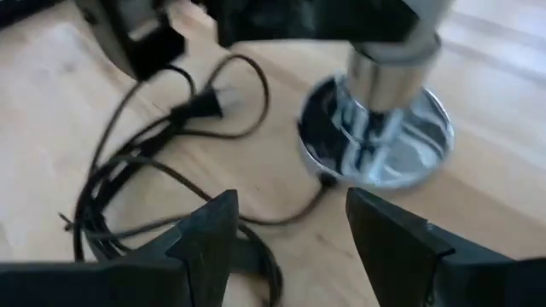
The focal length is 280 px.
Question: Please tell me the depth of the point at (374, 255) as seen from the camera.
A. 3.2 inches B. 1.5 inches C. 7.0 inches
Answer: A

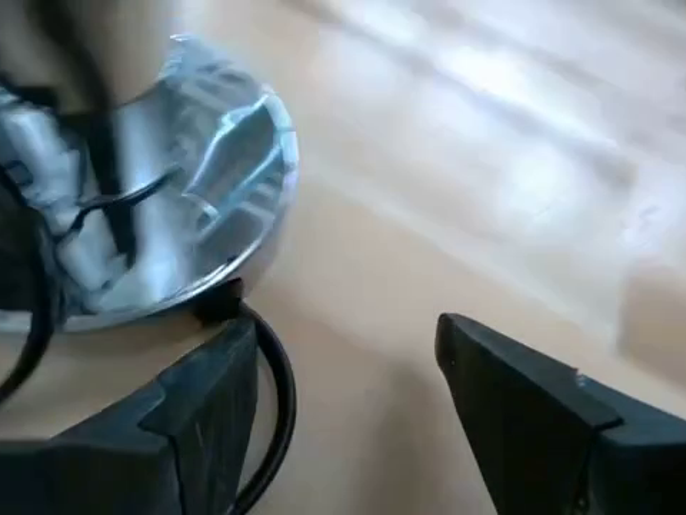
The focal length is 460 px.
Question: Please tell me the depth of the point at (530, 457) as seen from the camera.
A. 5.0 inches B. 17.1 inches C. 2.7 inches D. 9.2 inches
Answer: C

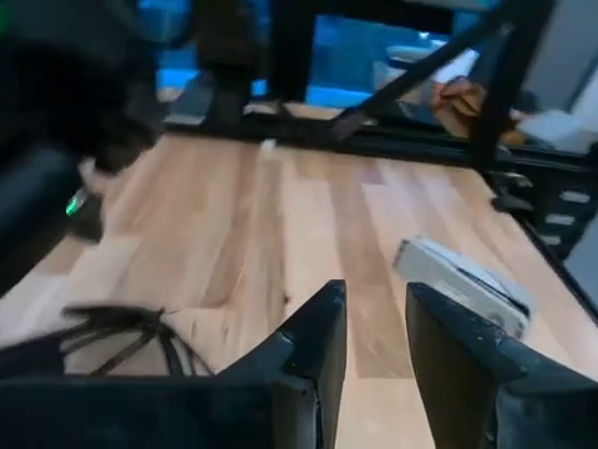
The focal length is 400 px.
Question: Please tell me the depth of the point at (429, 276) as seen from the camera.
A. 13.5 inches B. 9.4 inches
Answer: A

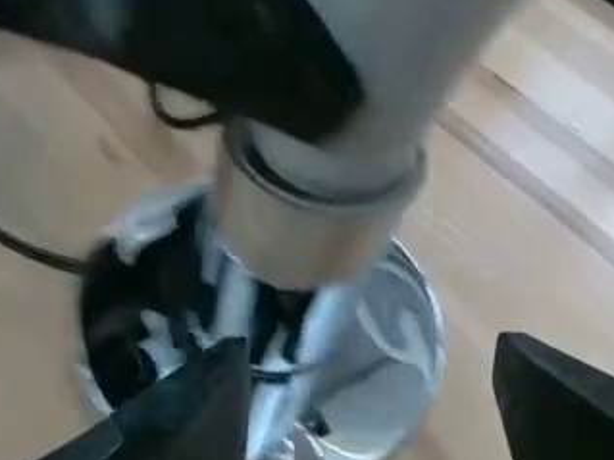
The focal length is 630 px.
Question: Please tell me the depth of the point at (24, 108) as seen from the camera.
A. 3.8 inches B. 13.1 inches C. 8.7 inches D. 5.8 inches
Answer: C

